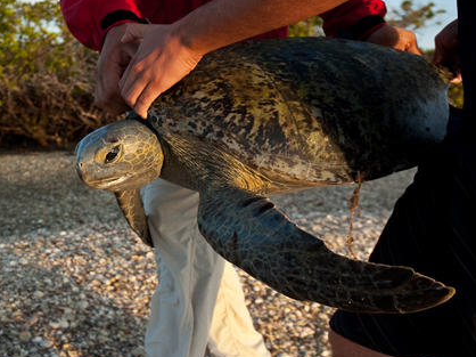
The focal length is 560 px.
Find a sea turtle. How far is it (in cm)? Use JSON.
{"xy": [281, 151], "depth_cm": 113.7}
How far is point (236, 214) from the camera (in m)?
1.051
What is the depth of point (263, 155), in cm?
113.9
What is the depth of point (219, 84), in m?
1.188
